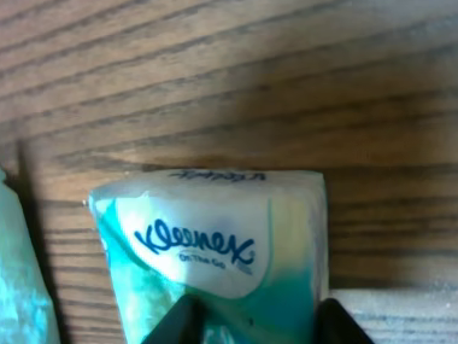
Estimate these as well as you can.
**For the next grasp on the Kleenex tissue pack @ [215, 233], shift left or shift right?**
Left for the Kleenex tissue pack @ [215, 233].

